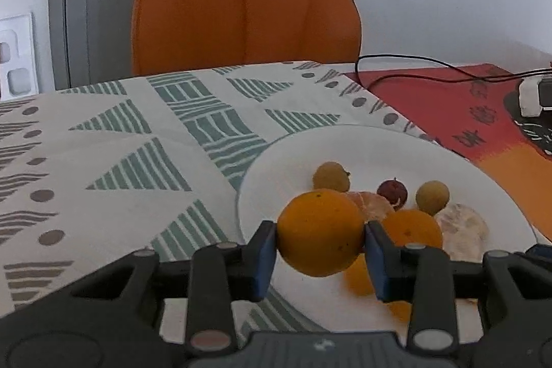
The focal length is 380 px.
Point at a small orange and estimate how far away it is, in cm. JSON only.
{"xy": [321, 223], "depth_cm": 14.0}
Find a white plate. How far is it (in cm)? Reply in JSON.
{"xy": [372, 154], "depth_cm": 30.8}
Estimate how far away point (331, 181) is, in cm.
27.3
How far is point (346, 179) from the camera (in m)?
0.277
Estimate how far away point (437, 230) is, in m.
0.224
